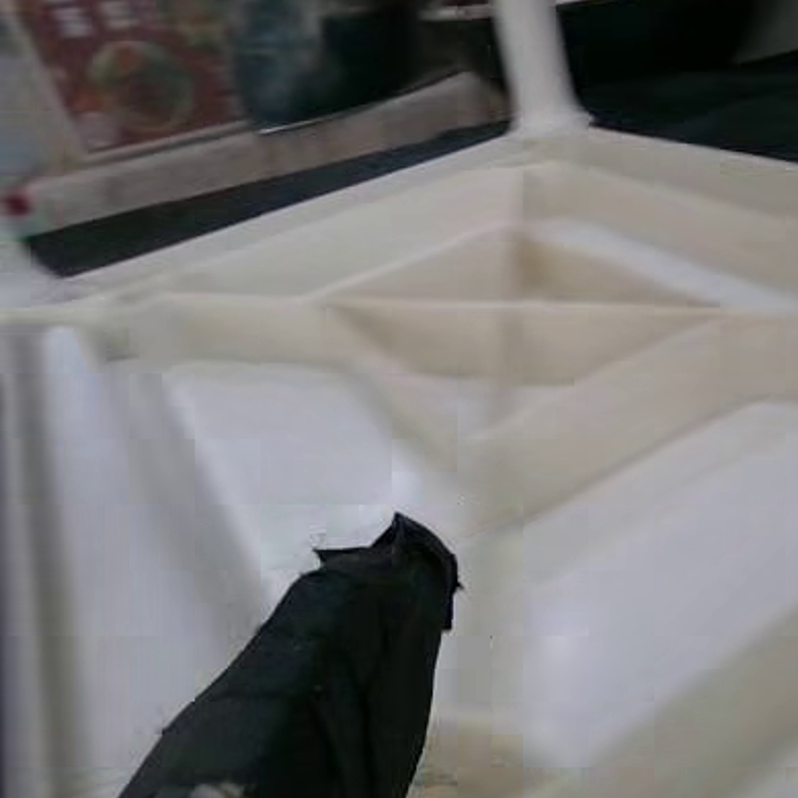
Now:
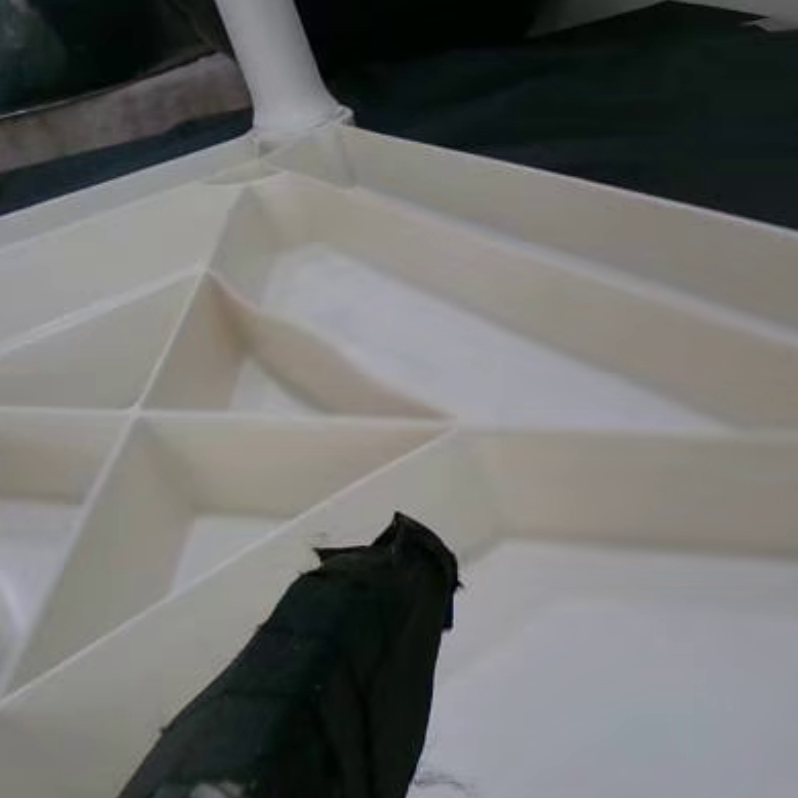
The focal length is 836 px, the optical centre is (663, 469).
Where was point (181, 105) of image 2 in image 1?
[428, 117]
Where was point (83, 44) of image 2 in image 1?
[358, 66]
